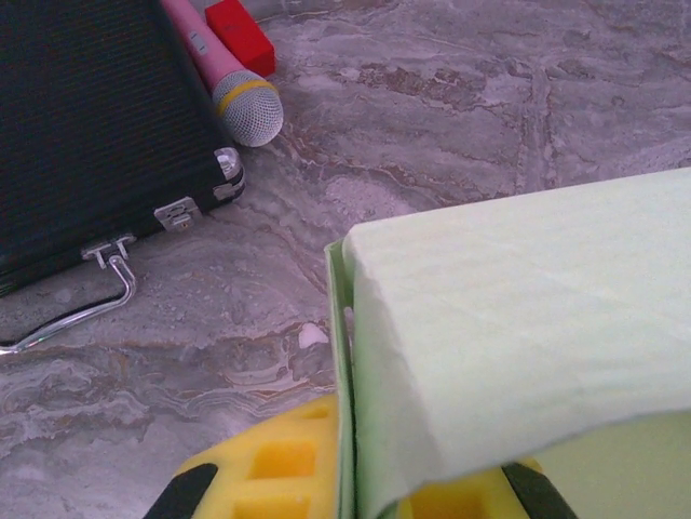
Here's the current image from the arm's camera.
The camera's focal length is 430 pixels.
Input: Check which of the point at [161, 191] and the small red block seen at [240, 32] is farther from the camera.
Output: the small red block seen at [240, 32]
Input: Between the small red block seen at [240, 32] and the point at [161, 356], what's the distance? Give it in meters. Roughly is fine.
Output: 0.26 m
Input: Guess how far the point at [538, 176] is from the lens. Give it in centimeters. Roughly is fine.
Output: 38 cm
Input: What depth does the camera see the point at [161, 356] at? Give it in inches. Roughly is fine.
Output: 12 in
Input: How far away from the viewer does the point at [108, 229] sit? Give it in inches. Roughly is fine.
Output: 11 in
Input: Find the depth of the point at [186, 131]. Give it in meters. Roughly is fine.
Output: 0.28 m
